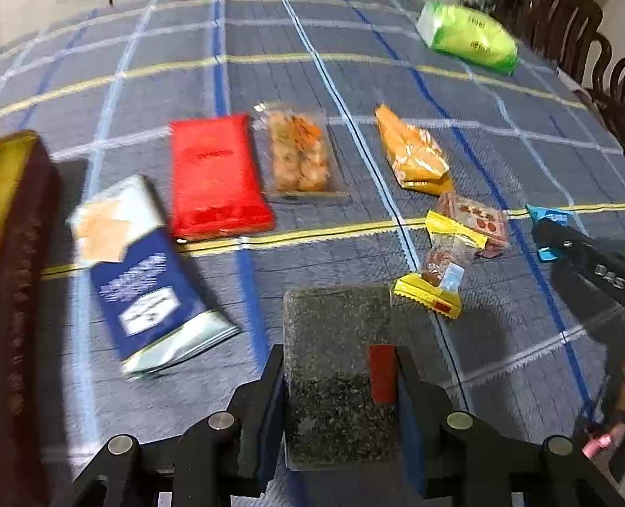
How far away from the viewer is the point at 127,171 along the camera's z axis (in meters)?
0.220

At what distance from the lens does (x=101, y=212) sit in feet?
0.601

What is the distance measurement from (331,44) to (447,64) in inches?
6.12

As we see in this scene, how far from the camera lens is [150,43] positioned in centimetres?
31.8

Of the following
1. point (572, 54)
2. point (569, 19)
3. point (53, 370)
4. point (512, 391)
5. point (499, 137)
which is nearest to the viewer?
point (53, 370)

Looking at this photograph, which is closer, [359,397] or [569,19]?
[359,397]

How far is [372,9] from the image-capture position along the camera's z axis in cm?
44.9

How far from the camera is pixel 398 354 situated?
0.334ft

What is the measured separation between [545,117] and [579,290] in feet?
0.916

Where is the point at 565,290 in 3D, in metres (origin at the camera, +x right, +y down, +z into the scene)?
(0.203, 0.028, 0.222)

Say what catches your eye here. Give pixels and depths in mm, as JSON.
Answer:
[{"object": "dark speckled sesame bar", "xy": [339, 336], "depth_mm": 102}]

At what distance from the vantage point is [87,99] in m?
0.259

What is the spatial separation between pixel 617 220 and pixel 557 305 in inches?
8.08

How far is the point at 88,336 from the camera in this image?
0.161 metres

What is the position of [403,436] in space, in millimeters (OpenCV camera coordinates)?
(24, 50, 83)

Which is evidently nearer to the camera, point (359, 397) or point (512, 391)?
point (359, 397)

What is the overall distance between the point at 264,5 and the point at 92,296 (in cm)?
44.9

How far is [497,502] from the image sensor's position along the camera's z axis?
0.143 feet
